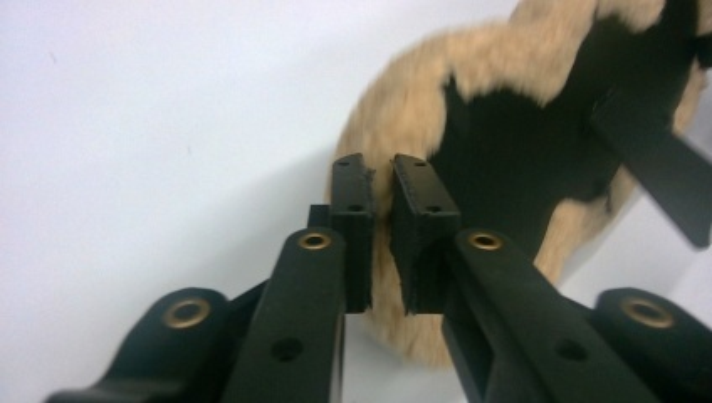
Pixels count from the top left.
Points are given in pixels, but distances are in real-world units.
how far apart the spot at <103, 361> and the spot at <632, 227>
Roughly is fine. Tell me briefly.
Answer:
~0.28 metres
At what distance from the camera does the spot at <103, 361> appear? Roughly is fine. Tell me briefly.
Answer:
Approximately 0.14 metres.
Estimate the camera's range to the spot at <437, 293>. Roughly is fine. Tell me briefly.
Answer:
Close to 0.09 metres.
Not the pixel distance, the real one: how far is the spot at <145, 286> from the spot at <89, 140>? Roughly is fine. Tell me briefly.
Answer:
Around 0.09 metres, point to point.
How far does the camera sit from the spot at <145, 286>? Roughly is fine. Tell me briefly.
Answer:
Around 0.16 metres.
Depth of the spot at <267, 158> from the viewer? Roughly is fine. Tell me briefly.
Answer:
Estimated at 0.20 metres.
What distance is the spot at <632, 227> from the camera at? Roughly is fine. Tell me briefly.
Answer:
0.22 metres from the camera.
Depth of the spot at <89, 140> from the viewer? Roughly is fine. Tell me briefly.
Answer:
Estimated at 0.19 metres.
